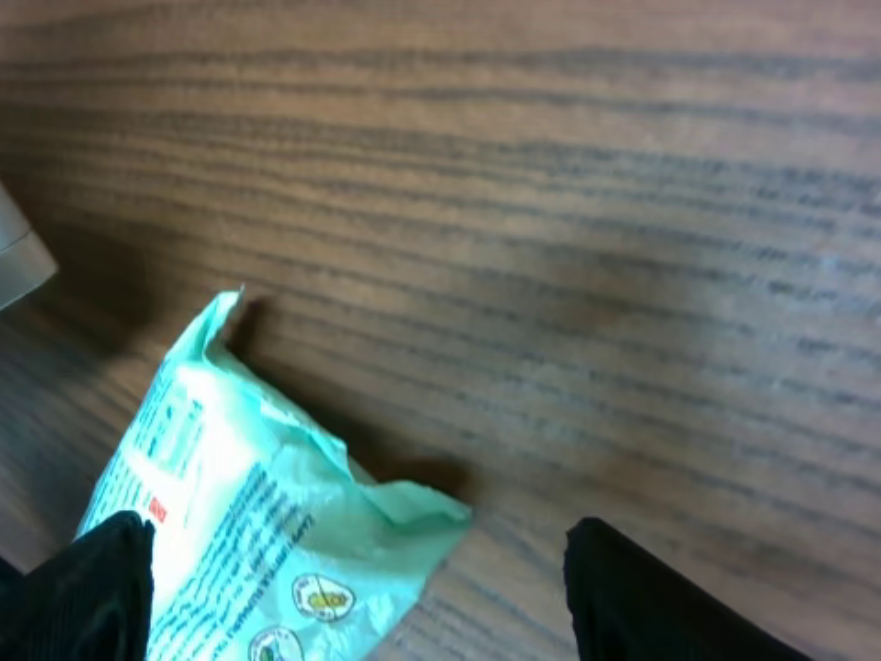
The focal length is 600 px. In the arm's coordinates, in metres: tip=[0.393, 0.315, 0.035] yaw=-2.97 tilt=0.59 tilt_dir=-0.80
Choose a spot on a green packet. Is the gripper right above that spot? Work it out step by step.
Green packet: pixel (301, 549)
Going straight down, the gripper lands at: (418, 508)
Error right in the picture ≈ -0.022 m
Error up in the picture ≈ -0.008 m
Picture right, in the arm's axes = (cos(yaw), sin(yaw)) = (cos(-2.97), sin(-2.97)) = (-0.985, -0.171)
Picture up, in the arm's axes = (-sin(yaw), cos(yaw)) = (0.171, -0.985)
Move = error right * picture right + error up * picture up = -0.022 * (-0.985, -0.171) + (-0.008) * (0.171, -0.985) = (0.020, 0.012) m
Goal = tip + move = (0.393, 0.315) + (0.020, 0.012) = (0.413, 0.327) m
Length of the move = sqrt(0.020^2 + 0.012^2) = 0.023 m
Lined up (within 0.02 m)? 0.023 >= 0.02, so no
